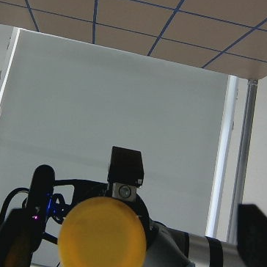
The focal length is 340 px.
fingers to the cap at 102,233 how far
0.161 m
